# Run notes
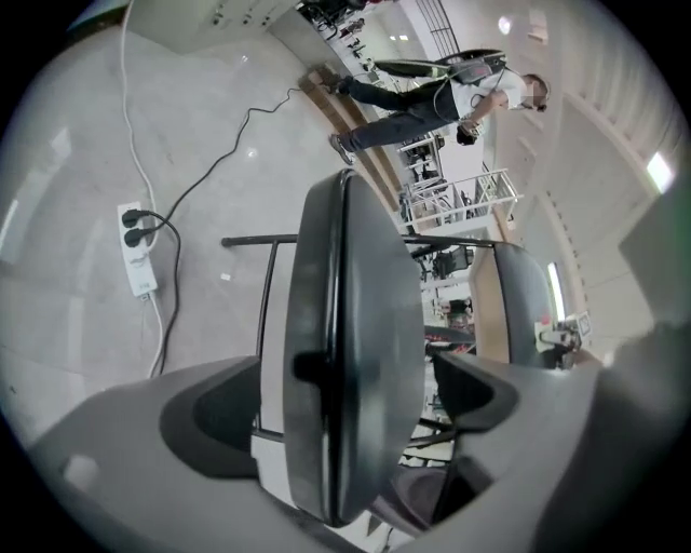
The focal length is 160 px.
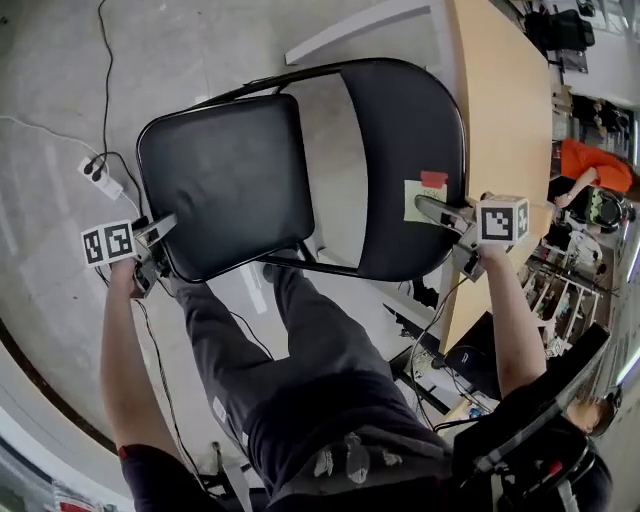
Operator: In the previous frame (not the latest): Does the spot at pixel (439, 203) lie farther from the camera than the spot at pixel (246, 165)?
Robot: Yes.
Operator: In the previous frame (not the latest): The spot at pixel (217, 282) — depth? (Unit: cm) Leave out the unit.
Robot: 35.4
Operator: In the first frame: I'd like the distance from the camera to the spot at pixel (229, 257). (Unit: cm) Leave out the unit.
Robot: 38.7
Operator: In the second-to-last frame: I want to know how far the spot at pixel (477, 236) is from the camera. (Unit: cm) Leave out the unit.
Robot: 54.4
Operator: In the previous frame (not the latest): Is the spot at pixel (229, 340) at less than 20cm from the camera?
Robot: No.
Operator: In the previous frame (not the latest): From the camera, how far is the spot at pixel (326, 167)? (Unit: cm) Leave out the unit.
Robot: 85.5
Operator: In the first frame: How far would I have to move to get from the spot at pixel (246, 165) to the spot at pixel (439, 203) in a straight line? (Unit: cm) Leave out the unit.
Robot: 292.0
